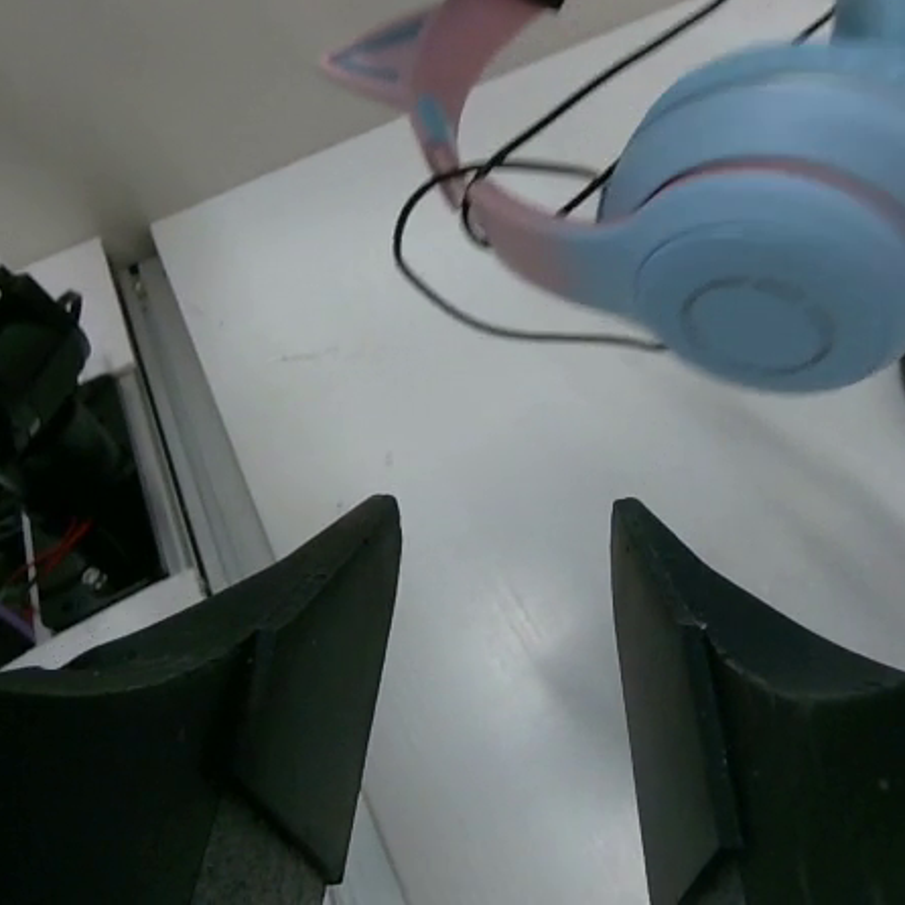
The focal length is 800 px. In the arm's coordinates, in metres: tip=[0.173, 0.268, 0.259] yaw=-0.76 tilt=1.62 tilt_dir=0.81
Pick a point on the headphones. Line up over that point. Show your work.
Headphones: at (806, 203)
Where the gripper would land: (620, 857)
Error right in the image ≈ 0.064 m
Error up in the image ≈ 0.050 m
Image right, in the arm's axes = (cos(yaw), sin(yaw)) = (cos(-0.76), sin(-0.76)) = (0.725, -0.689)
Image up, in the arm's axes = (-sin(yaw), cos(yaw)) = (0.689, 0.725)
Move = error right * image right + error up * image up = 0.064 * (0.725, -0.689) + 0.050 * (0.689, 0.725) = (0.081, -0.008) m
Goal = tip + move = (0.173, 0.268) + (0.081, -0.008) = (0.254, 0.260) m
Length of the move = sqrt(0.081^2 + (-0.008)^2) = 0.081 m
Lined up before the move (within 0.02 m)? 0.081 >= 0.02, so no
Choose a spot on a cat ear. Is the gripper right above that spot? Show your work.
Cat ear: at (374, 67)
Where the gripper would land: (620, 857)
Error right in the image ≈ -0.048 m
Error up in the image ≈ 0.178 m
Image right, in the arm's axes = (cos(yaw), sin(yaw)) = (cos(-0.76), sin(-0.76)) = (0.725, -0.689)
Image up, in the arm's axes = (-sin(yaw), cos(yaw)) = (0.689, 0.725)
Move = error right * image right + error up * image up = -0.048 * (0.725, -0.689) + 0.178 * (0.689, 0.725) = (0.088, 0.162) m
Goal = tip + move = (0.173, 0.268) + (0.088, 0.162) = (0.261, 0.430) m
Length of the move = sqrt(0.088^2 + 0.162^2) = 0.184 m
Lined up (within 0.02 m)? 0.184 >= 0.02, so no
